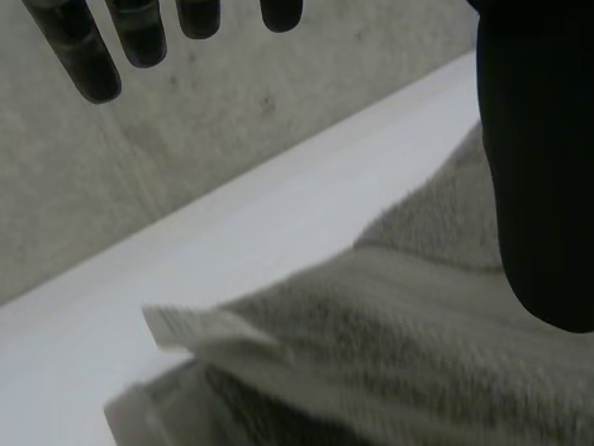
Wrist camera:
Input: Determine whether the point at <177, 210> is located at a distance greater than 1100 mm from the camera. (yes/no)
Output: No.
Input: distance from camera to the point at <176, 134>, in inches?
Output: 25.7 in.
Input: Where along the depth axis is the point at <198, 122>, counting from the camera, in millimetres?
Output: 665 mm.
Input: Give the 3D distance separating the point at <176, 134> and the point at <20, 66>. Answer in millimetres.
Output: 191 mm.
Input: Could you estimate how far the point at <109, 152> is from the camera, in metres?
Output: 0.612 m.
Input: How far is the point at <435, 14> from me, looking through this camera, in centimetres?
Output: 86.1 cm.
